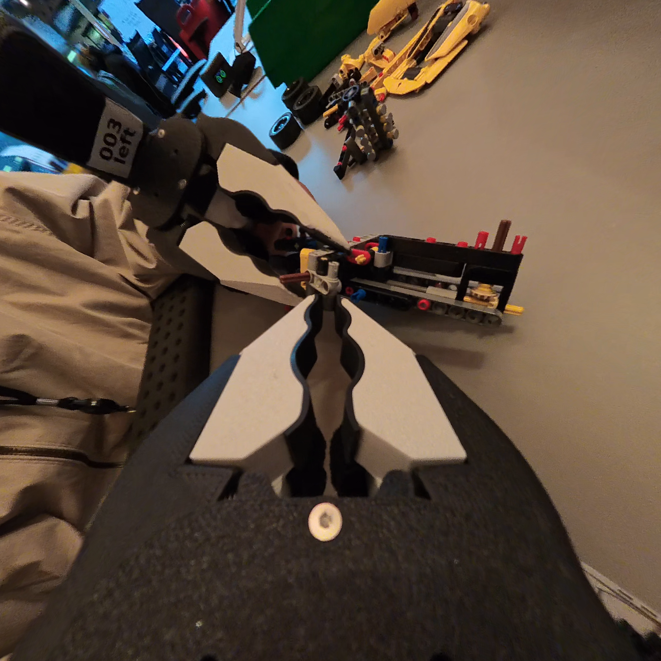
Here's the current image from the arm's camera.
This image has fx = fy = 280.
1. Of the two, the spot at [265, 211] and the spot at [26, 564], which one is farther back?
The spot at [26, 564].
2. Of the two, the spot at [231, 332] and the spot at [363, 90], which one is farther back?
The spot at [231, 332].
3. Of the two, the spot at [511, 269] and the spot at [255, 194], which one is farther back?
The spot at [255, 194].
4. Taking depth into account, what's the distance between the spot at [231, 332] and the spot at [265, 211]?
~15.2 cm.
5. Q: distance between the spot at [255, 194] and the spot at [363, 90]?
~16.1 cm.
